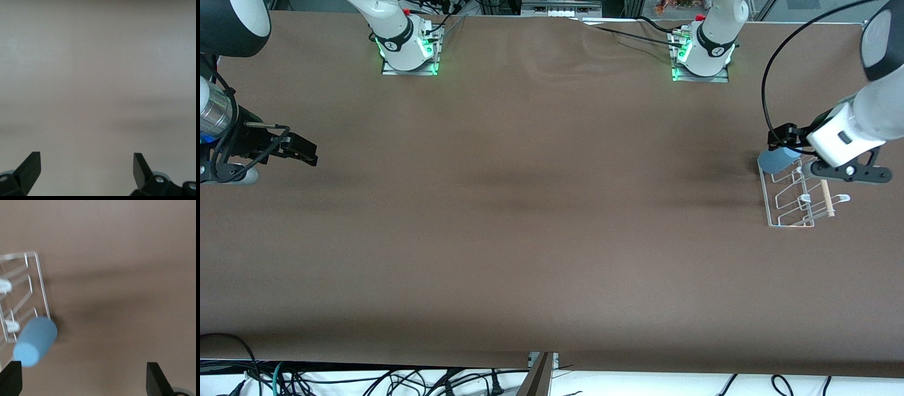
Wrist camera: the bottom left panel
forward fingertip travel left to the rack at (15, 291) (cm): 38
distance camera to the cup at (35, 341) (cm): 43
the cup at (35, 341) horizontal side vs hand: left
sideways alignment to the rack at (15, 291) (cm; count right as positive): -20
